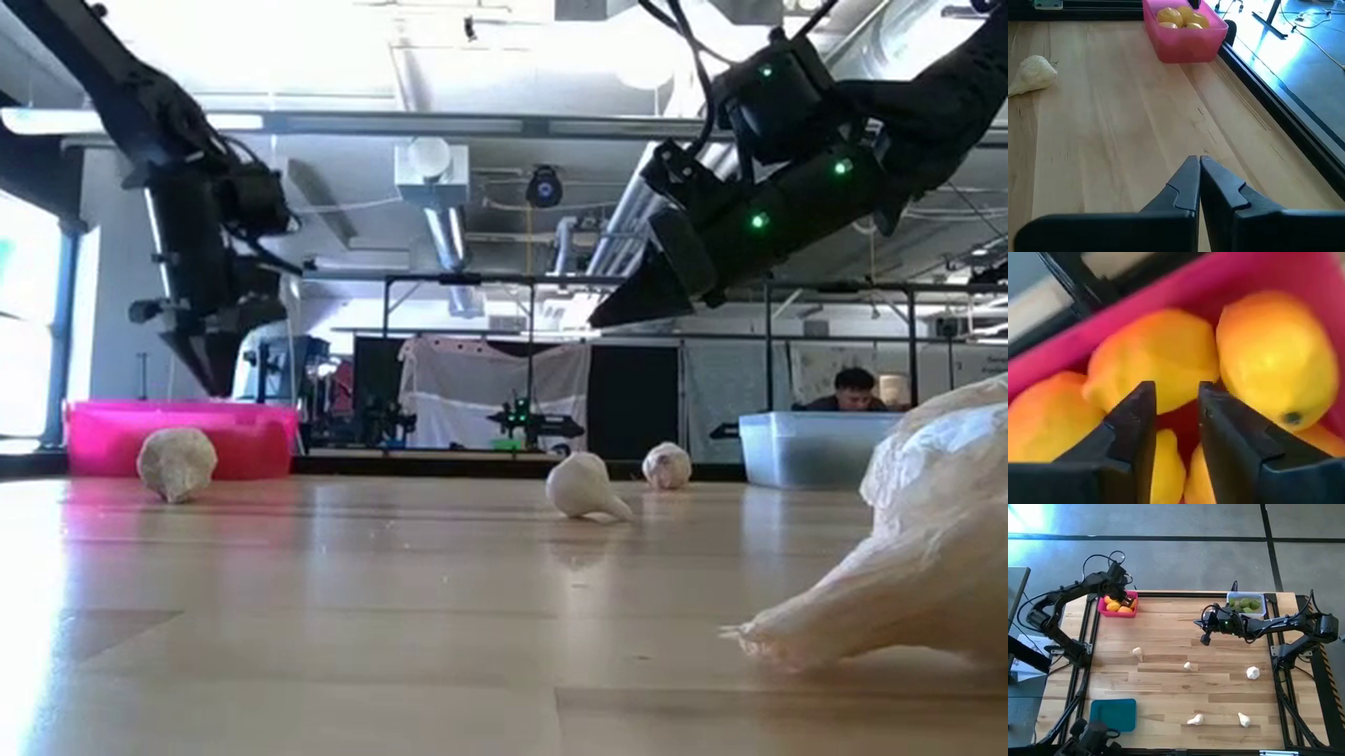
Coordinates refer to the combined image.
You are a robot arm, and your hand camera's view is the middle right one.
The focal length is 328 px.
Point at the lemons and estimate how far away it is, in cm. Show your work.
Position in the image: (1276, 359)
Edge pixels: (1247, 297), (1308, 427)
Size in the image = sqrt((1308 - 1247)^2 + (427 - 297)^2) = 144 px
Real size: about 5.8 cm
Depth = focal length * real size / size in the image = 328 * 5.8 / 144 = 13.2 cm
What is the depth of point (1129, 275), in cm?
17.0
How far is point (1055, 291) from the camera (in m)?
0.19
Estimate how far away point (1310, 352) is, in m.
0.12
